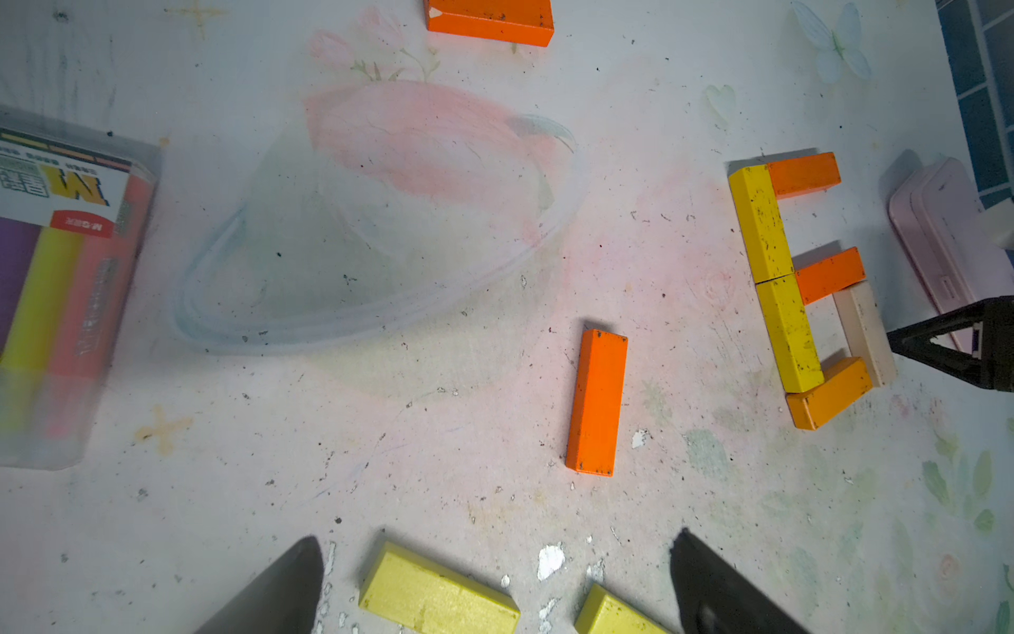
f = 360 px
Any idea how wide the orange block @ (x=603, y=346) is? -> roughly 31mm
Which is at a greater distance from the camera, the yellow block @ (x=417, y=593) or the orange wooden plank @ (x=515, y=25)? -> the orange wooden plank
